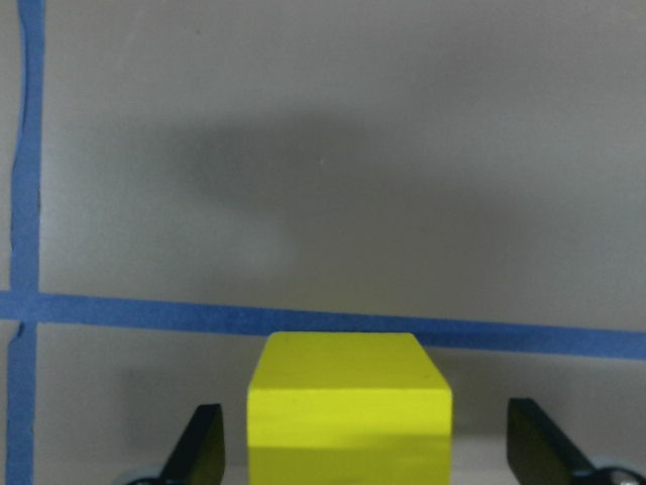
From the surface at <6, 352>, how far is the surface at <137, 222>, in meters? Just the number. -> 0.068
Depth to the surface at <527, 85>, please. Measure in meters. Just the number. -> 0.164
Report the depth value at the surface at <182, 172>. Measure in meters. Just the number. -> 0.164
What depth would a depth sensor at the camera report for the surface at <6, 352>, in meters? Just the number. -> 0.168
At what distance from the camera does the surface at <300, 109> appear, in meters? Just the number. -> 0.163
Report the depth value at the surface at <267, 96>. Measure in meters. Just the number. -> 0.162
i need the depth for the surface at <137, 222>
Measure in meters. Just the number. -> 0.165
